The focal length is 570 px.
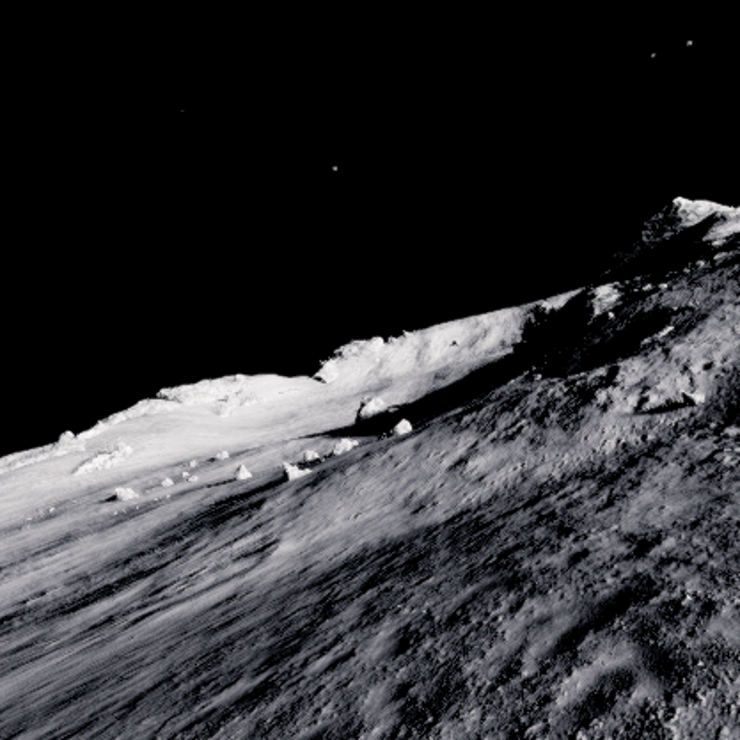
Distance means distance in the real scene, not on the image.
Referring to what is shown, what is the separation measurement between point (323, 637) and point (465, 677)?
4.04 metres

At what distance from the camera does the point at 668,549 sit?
8.55 metres

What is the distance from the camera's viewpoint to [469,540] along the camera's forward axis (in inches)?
535

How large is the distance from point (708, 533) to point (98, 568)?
97.2 feet

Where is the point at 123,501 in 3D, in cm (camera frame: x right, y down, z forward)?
(-2646, 1377, 6723)

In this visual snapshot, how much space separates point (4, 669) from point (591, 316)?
160 feet

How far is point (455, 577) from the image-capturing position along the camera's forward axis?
432 inches

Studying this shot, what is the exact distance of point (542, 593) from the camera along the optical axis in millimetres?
8584

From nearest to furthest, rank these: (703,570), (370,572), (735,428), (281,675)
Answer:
(703,570)
(281,675)
(370,572)
(735,428)

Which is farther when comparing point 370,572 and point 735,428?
point 735,428

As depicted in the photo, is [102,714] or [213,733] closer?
[213,733]

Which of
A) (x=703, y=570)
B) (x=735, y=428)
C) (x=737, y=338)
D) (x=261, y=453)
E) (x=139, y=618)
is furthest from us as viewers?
(x=261, y=453)

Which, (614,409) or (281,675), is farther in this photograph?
(614,409)

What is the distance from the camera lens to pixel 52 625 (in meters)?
21.5

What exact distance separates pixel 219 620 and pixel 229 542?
10814mm

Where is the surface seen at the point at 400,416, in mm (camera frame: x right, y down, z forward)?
(4410, 5763, 77100)

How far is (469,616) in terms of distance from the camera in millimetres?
8803

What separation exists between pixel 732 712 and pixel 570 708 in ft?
4.63

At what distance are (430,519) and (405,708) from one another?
11.5 meters

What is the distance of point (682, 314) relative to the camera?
3627 cm

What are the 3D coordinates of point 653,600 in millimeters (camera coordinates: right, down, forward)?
(3505, 2784, 7048)

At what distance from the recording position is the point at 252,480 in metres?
49.0

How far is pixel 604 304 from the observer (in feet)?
176
